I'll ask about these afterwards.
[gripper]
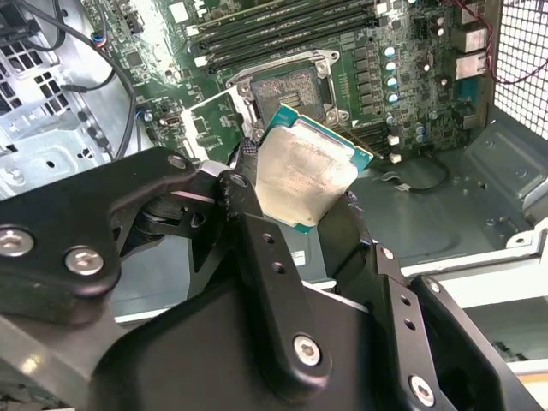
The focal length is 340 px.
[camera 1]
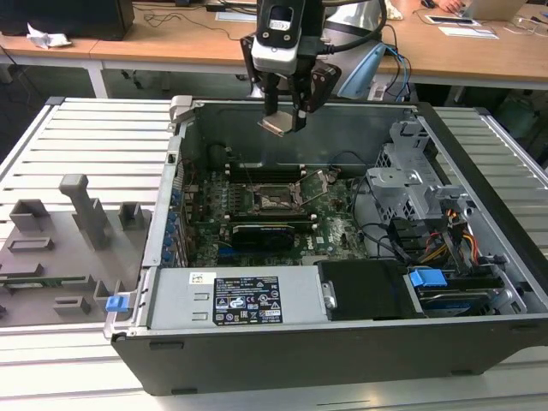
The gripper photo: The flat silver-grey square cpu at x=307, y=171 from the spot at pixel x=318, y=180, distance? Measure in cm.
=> 0.6 cm
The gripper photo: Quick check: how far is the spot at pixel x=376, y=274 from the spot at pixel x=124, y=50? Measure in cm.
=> 29.1 cm
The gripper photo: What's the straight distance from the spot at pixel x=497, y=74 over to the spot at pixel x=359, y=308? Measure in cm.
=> 26.1 cm
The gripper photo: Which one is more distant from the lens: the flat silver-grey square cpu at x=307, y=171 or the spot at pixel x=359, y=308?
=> The flat silver-grey square cpu at x=307, y=171
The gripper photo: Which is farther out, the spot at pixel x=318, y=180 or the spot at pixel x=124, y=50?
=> The spot at pixel x=124, y=50
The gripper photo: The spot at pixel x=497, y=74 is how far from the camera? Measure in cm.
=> 26.1 cm
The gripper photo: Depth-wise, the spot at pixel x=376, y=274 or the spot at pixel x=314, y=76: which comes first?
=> The spot at pixel x=376, y=274
